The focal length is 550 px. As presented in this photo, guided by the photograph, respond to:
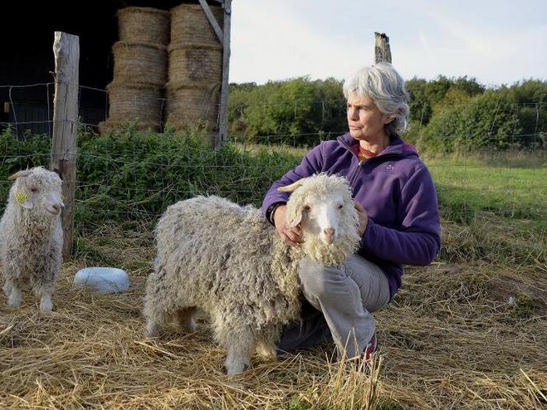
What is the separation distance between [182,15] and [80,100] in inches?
148

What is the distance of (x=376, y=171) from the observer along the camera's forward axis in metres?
2.96

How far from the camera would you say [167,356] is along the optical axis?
9.78 ft

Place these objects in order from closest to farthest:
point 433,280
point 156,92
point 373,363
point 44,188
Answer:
point 373,363, point 44,188, point 433,280, point 156,92

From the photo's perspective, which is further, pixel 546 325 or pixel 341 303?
pixel 546 325

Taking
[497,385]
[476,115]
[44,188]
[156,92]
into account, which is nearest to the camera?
[497,385]

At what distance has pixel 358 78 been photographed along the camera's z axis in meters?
2.95

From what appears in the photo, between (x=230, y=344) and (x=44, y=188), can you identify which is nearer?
(x=230, y=344)

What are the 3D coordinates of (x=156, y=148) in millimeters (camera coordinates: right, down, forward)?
(-1374, -658, 6470)

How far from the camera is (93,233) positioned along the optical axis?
221 inches

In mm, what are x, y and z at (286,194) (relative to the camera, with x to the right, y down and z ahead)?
(71, -56, 2960)

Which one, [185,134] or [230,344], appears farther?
[185,134]

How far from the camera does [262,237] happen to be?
2921 mm

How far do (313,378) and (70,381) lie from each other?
1121 mm

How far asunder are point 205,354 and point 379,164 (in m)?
1.40

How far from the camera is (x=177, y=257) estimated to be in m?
3.11

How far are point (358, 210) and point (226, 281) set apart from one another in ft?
2.54

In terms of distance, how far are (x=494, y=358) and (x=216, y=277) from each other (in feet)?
5.79

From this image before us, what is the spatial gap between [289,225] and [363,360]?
72 cm

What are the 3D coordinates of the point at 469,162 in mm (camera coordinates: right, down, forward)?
(4237, -925, 11999)

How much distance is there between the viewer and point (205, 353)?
3037 mm

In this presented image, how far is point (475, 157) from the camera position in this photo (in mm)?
12298

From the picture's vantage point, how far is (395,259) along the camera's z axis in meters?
2.80
